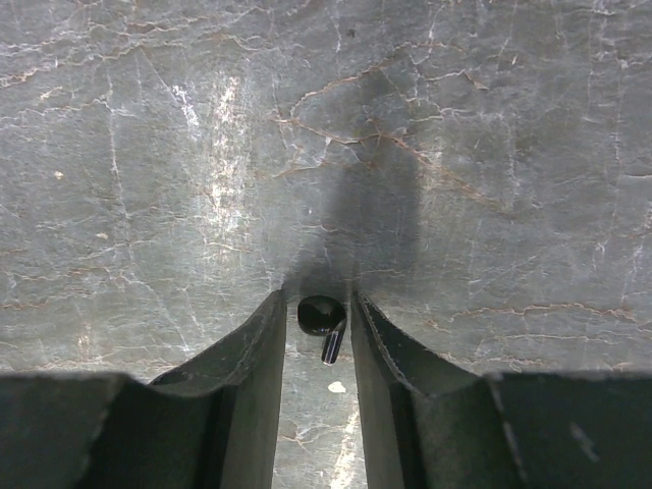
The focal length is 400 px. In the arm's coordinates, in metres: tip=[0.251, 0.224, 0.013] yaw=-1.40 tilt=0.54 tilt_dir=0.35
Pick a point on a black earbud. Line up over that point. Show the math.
Black earbud: pixel (320, 314)
Where the gripper would land: (319, 298)
Gap right in the image ≈ 0.001 m
Gap up in the image ≈ -0.006 m
Image right, in the arm's axes = (cos(yaw), sin(yaw)) = (cos(-1.40), sin(-1.40)) = (0.170, -0.985)
Image up, in the arm's axes = (-sin(yaw), cos(yaw)) = (0.985, 0.170)
Move = gap right × image right + gap up × image up = 0.001 × (0.170, -0.985) + (-0.006) × (0.985, 0.170) = (-0.006, -0.002) m
New position = tip + move = (0.251, 0.224) + (-0.006, -0.002) = (0.245, 0.222) m
Distance to move = √((-0.006)² + (-0.002)²) = 0.006 m
Lined up before moving (within 0.02 m)? 0.006 < 0.02, so yes
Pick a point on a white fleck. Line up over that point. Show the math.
White fleck: pixel (336, 387)
Where the gripper would land: (319, 298)
Gap right in the image ≈ 0.007 m
Gap up in the image ≈ -0.044 m
Image right, in the arm's axes = (cos(yaw), sin(yaw)) = (cos(-1.40), sin(-1.40)) = (0.170, -0.985)
Image up, in the arm's axes = (-sin(yaw), cos(yaw)) = (0.985, 0.170)
Move = gap right × image right + gap up × image up = 0.007 × (0.170, -0.985) + (-0.044) × (0.985, 0.170) = (-0.042, -0.014) m
New position = tip + move = (0.251, 0.224) + (-0.042, -0.014) = (0.209, 0.210) m
Distance to move = √((-0.042)² + (-0.014)²) = 0.044 m
Lined up before moving (within 0.02 m)? 0.044 ≥ 0.02, so no
